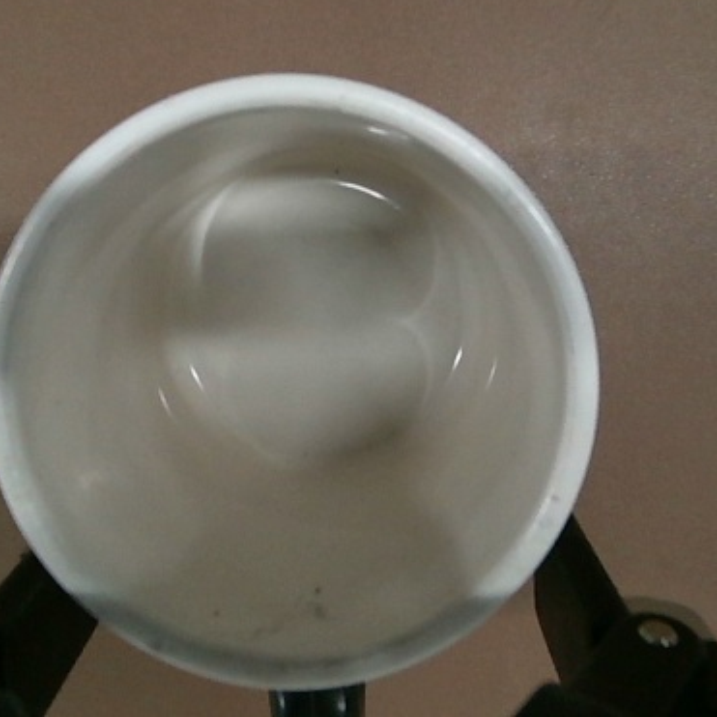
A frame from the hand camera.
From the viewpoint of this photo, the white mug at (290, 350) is 19.6 centimetres away.
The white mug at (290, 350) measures 9.8 centimetres across.
